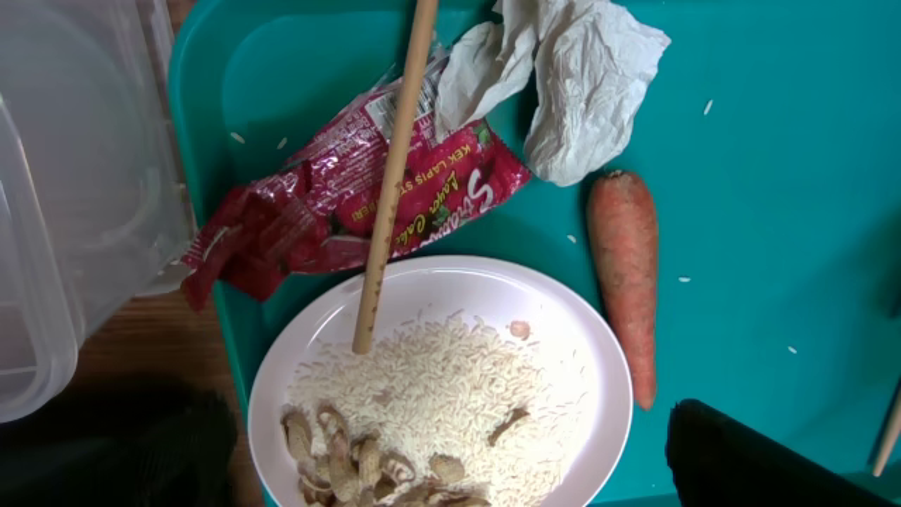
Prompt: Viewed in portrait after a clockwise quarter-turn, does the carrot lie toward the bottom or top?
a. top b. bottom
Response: b

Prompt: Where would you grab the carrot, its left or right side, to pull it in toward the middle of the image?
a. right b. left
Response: b

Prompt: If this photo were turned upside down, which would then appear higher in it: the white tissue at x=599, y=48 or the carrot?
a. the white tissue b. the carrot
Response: b

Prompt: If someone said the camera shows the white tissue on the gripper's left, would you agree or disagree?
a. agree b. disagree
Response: b

